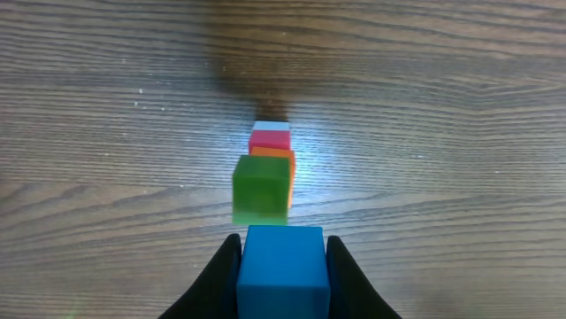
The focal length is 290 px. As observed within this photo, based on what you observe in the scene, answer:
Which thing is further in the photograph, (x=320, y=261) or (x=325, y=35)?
(x=325, y=35)

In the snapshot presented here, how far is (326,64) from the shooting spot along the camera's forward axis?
8.22 inches

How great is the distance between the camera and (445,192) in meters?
0.243

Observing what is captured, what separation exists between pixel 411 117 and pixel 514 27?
8.9 cm

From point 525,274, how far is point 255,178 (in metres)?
0.295

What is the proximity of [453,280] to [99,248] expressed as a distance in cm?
33.5

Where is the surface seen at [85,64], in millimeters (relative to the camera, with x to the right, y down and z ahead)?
(-143, -72, 209)

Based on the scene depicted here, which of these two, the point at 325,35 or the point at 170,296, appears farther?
the point at 170,296

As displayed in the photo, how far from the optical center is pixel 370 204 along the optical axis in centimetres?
24.8

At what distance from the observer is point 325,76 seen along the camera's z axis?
0.694 ft

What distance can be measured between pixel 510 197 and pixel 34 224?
418mm

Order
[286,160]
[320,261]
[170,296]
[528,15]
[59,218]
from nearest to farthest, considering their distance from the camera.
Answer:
[320,261], [286,160], [528,15], [59,218], [170,296]

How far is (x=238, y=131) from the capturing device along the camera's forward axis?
22.6 cm

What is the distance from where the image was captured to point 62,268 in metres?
0.273

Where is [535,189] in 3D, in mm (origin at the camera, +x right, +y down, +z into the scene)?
(214, 22, 242)

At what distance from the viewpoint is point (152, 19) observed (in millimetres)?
199

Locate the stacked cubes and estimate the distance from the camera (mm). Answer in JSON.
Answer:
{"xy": [264, 181], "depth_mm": 140}

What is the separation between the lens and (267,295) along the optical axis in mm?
76
